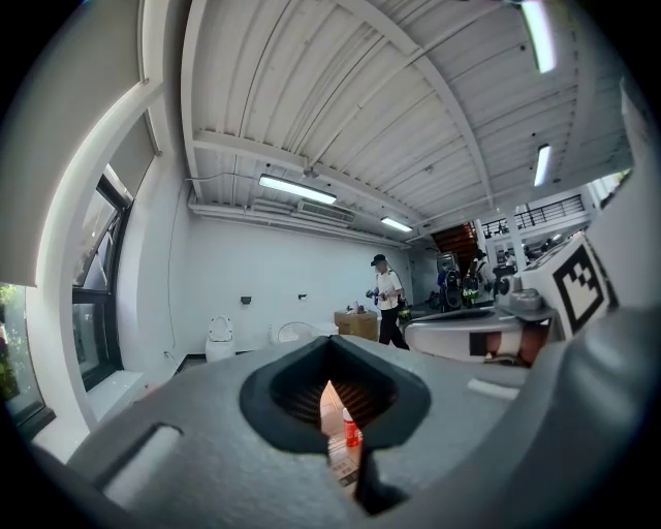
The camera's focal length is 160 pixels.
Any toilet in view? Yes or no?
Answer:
yes
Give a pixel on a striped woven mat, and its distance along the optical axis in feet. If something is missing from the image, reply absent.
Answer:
absent
